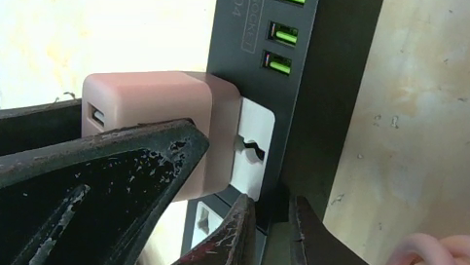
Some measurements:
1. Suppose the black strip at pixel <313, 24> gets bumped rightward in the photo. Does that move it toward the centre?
no
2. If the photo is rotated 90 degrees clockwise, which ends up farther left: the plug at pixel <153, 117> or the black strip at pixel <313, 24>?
the plug
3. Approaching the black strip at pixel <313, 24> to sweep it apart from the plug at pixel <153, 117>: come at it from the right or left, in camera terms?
left
